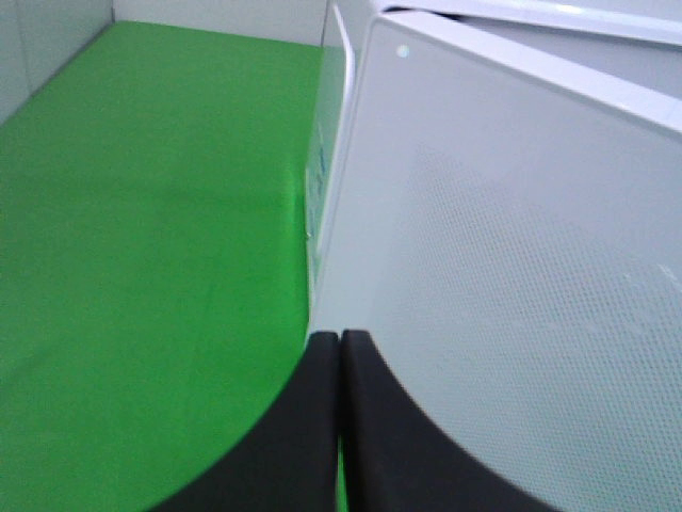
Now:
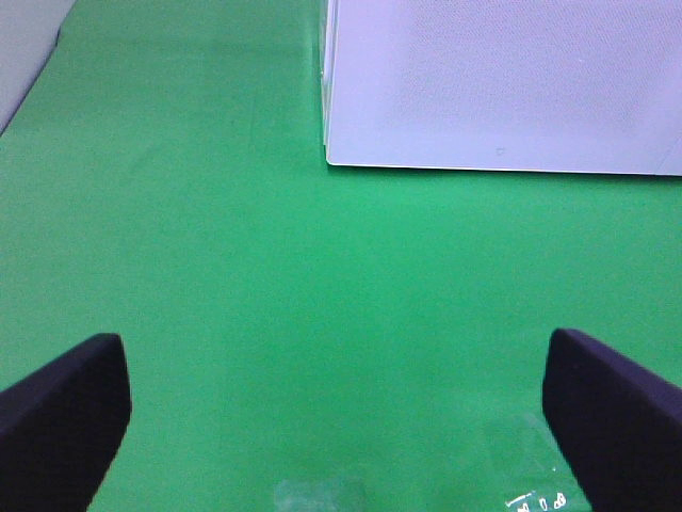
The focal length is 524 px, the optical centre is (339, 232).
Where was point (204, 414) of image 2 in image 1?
out of view
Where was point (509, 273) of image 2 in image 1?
out of view
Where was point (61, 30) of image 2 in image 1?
out of view
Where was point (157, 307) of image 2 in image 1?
out of view
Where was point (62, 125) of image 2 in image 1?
out of view
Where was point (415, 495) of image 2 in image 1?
out of view
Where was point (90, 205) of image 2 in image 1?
out of view
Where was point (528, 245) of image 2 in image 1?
out of view
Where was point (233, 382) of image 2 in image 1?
out of view
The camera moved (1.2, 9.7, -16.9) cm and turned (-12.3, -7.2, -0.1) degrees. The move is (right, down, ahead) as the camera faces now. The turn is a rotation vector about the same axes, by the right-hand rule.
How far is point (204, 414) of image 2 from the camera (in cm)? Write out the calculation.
In image 1: out of view, so can't triangulate
Depth: about 37.4 cm
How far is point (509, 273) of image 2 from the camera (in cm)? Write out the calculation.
In image 1: out of view, so can't triangulate
Depth: about 47.0 cm
